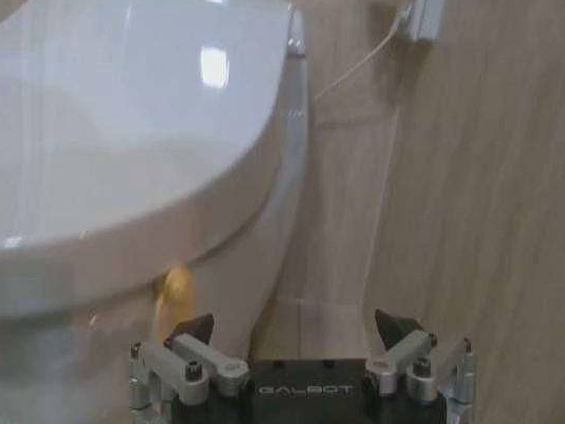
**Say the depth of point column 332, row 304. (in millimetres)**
1022

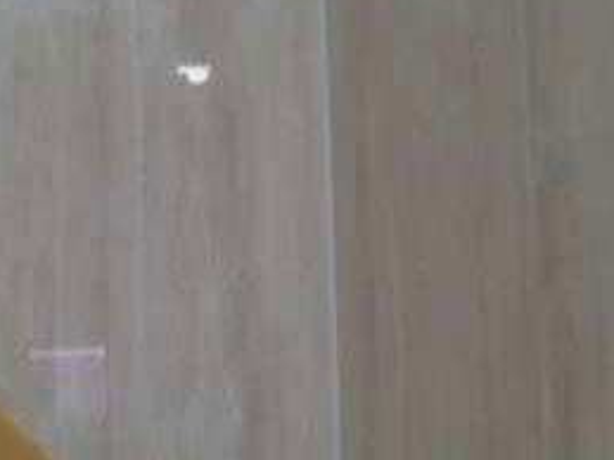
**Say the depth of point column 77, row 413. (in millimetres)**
533

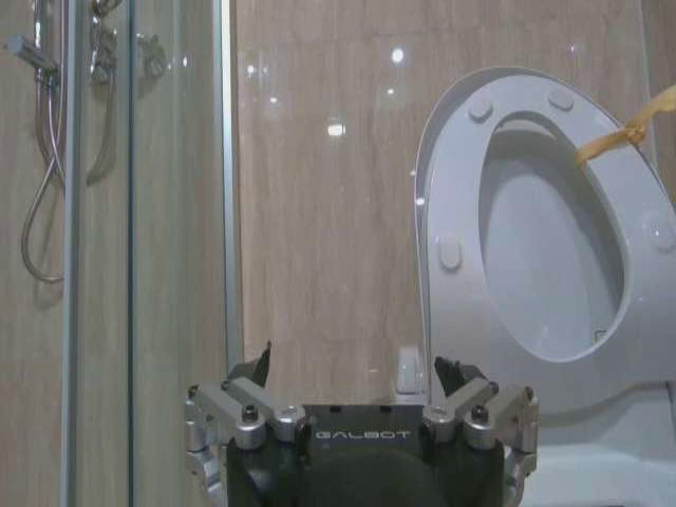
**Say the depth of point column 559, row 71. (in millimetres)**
872

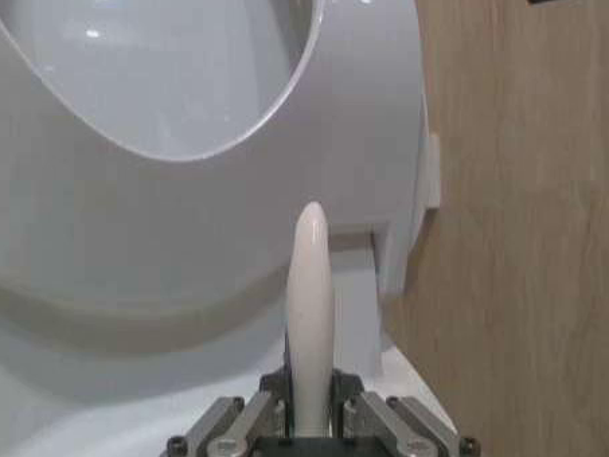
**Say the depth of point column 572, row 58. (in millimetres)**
555

